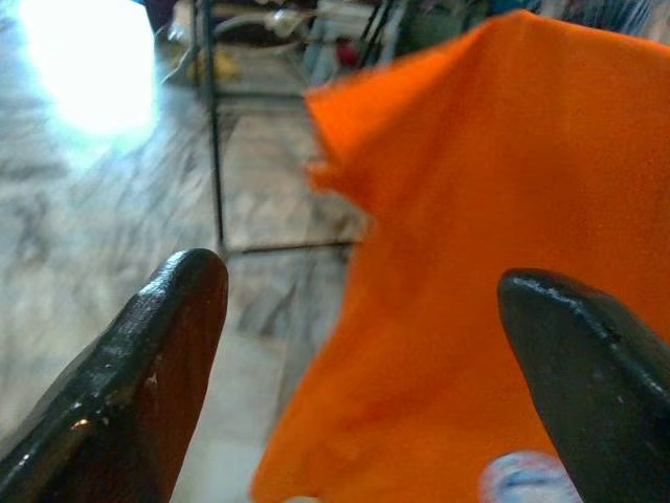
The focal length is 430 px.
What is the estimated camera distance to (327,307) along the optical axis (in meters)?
0.915

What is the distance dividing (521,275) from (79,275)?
955 mm

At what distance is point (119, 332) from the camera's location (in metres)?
0.064

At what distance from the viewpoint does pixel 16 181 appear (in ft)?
3.256

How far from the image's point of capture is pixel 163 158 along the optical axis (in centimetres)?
115.7

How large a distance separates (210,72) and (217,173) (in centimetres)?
18.7

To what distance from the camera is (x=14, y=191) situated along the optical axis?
974mm

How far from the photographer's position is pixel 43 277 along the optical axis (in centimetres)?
83.9

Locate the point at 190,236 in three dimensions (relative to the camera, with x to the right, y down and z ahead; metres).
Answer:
(-0.345, -0.034, 0.981)

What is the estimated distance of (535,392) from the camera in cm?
8.4

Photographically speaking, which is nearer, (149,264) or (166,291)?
(166,291)

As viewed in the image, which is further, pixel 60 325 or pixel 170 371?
pixel 60 325

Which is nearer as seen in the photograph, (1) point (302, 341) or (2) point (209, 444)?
(2) point (209, 444)

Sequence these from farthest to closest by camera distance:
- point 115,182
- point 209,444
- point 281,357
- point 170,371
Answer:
point 115,182 > point 281,357 > point 209,444 > point 170,371

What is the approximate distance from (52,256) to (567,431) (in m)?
1.024

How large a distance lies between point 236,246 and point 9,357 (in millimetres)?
465

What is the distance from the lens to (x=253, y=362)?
0.804m

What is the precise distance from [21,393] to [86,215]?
42.1cm

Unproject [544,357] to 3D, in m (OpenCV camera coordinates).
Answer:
(0.040, 0.021, 0.081)

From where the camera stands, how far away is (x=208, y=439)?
695 millimetres

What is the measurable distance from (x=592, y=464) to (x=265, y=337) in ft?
2.648

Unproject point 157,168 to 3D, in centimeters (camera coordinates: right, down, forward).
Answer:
(-48.5, -22.2, 112.7)

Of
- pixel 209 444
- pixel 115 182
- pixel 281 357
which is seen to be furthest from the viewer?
pixel 115 182
